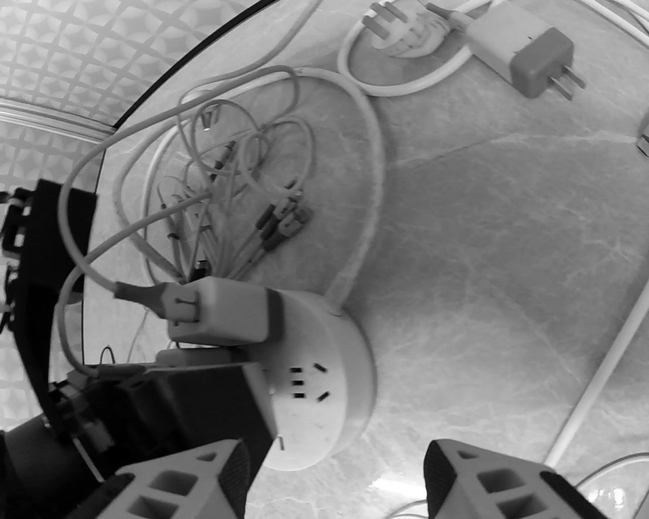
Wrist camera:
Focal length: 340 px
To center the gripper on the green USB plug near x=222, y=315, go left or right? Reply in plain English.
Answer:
It's left for the green USB plug near x=222, y=315.
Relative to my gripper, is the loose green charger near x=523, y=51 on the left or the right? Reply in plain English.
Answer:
From what I can see, right.
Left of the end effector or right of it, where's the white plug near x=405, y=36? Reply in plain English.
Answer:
right
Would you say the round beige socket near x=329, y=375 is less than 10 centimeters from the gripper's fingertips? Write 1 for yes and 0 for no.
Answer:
1
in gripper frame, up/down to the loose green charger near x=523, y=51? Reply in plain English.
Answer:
12.9 centimeters up relative to the gripper axis.
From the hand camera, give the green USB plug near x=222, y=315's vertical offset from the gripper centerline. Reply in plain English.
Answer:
Go 0.6 centimeters up.
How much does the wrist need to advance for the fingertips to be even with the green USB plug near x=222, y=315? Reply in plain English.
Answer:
6.1 centimeters more.
